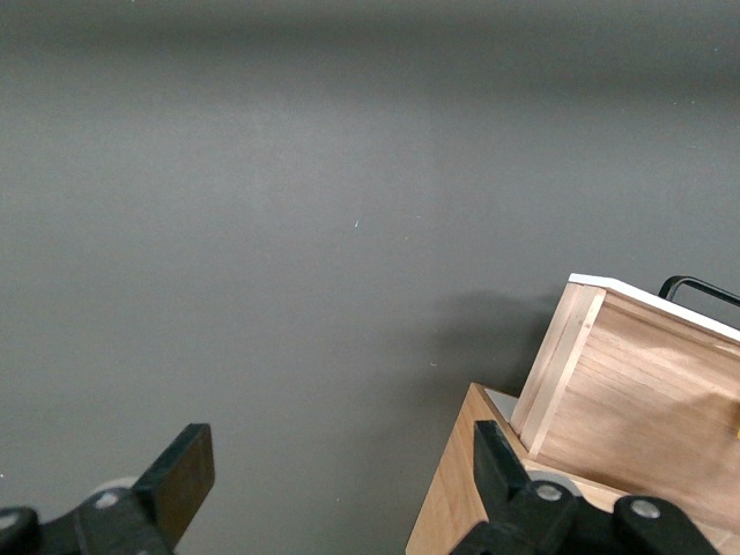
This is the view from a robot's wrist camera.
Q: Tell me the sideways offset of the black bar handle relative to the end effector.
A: right by 29 centimeters
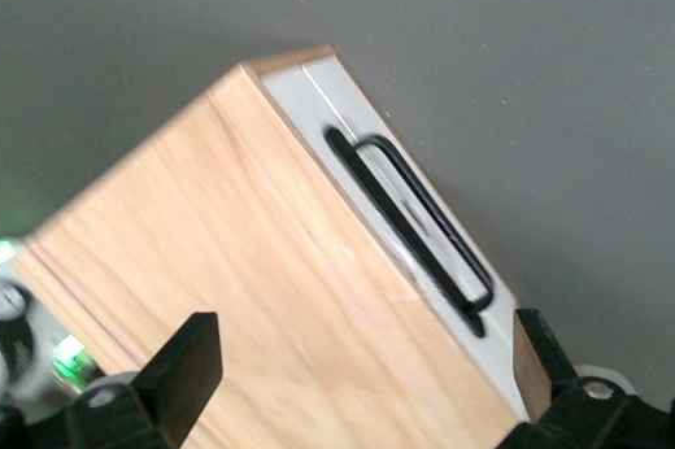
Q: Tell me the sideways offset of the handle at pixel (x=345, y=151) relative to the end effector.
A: left by 3 centimeters
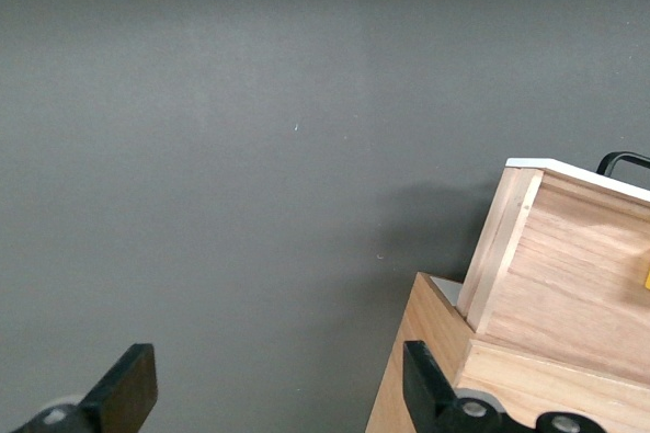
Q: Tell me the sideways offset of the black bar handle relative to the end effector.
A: right by 30 centimeters
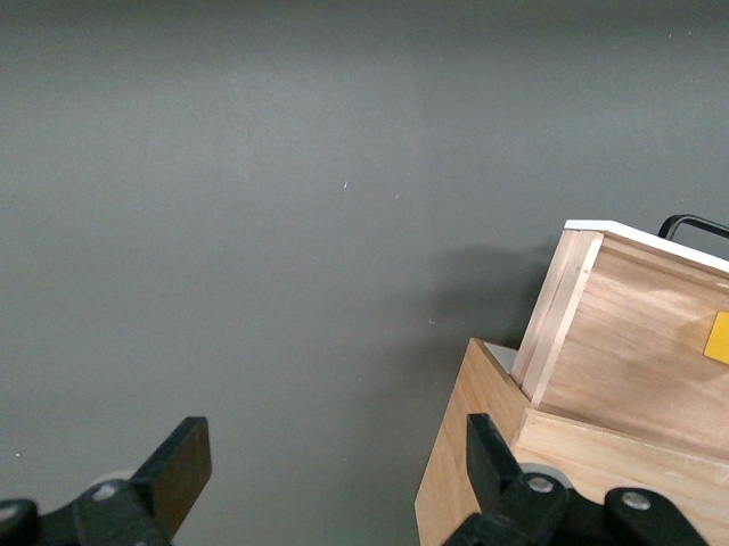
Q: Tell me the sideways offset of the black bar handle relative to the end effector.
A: right by 29 centimeters
